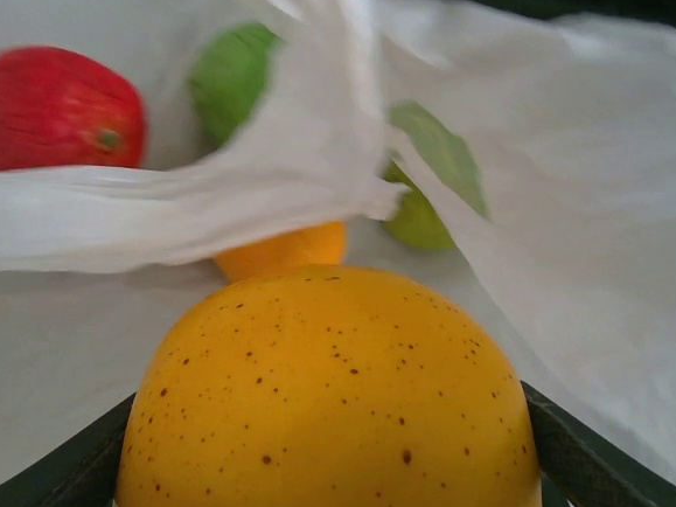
Q1. How far from the camera would you say the yellow speckled fruit at (329, 400) is? A rough figure will do. Say it as you would aloud.
A1. Six centimetres

Q2. Give the depth of the point at (264, 298) relative to the camera. A rough figure will do. Say it as you would aloud.
A2. Eight centimetres

Q3. I'm trying to figure out if the red fruit at (56, 108) or the point at (559, 452) is closer to the camera. Which?
A3. The point at (559, 452)

Q4. Depth of the point at (180, 131) from the viewer? A rough figure will do. Say it as you would aloud.
A4. Twenty-four centimetres

Q5. How far off is the green fruit at (230, 78) from whoever took this picture? A rough figure will do. Say it as you would aloud.
A5. Twenty centimetres

Q6. Not the pixel distance, the real one: how far is the red fruit at (56, 108) from the orange fruit at (283, 248)? A rough figure will do. Say it as you would aloud.
A6. Ten centimetres

Q7. Tell me the distance between the yellow speckled fruit at (329, 400) and the green fruit at (230, 78). A rough figure will do. Say it as you would aloud.
A7. Seventeen centimetres

Q8. How far away does the orange fruit at (283, 248) sit from the point where this was shot? A rough figure will do. Say it as you would aloud.
A8. Nineteen centimetres

